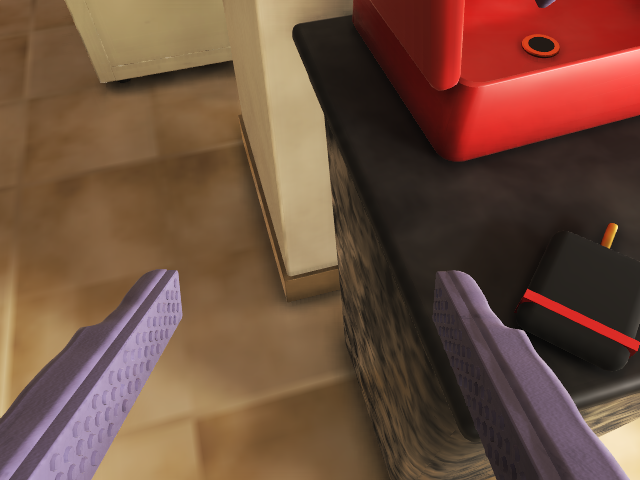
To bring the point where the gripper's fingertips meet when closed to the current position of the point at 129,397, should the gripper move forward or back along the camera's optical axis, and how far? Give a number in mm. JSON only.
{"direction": "back", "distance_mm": 43}

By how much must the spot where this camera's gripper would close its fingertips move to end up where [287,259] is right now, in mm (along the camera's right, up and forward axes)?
(-49, -15, 695)

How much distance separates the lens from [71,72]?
136.6 centimetres

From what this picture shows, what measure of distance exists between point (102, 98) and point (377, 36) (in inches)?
42.29

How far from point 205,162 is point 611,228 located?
3.165 ft

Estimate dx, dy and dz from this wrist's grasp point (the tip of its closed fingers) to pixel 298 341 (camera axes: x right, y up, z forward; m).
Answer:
(-0.033, -0.160, 0.746)

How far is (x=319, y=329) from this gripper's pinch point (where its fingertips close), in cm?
77.2

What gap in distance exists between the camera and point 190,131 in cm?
122.9

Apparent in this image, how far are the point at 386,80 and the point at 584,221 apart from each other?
0.626 feet

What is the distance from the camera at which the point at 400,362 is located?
18.29 inches

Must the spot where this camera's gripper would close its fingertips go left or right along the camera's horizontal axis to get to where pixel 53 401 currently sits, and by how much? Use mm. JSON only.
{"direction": "left", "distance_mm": 47}

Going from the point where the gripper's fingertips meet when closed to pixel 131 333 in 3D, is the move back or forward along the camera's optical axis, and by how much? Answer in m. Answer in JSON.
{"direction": "back", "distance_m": 0.041}

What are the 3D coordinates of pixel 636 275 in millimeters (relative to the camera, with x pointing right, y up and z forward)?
(181, -20, 299)

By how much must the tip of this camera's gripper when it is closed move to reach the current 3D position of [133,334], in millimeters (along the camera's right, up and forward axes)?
(-41, -6, -40)

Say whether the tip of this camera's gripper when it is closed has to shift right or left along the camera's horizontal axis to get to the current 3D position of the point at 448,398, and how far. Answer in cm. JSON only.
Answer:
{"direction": "right", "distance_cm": 7.4}

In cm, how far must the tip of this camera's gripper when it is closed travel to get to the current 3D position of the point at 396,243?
17.8

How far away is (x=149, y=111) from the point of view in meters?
1.272

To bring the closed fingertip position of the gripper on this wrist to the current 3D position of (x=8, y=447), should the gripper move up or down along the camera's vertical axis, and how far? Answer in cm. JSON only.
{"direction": "down", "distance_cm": 1.8}

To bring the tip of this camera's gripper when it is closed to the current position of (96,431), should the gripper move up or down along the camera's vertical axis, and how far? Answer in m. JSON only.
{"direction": "down", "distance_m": 0.022}

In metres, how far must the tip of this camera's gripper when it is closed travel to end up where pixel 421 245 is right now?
0.182
